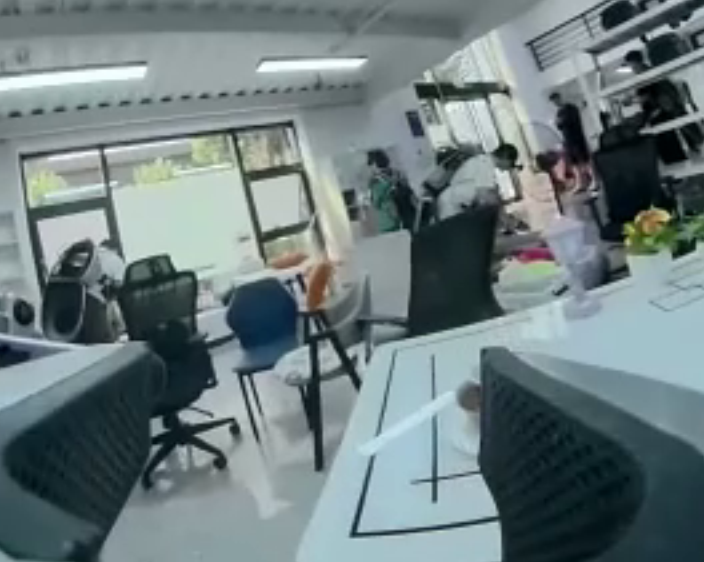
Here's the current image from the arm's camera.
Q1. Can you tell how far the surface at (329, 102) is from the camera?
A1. It's 412 cm away.

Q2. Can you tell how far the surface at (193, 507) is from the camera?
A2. It's 173 cm away.

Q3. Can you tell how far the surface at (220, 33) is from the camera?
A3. It's 249 cm away.

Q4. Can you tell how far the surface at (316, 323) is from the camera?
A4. It's 227 cm away.

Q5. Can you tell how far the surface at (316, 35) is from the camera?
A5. It's 304 cm away.

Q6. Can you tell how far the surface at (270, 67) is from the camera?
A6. It's 304 cm away.

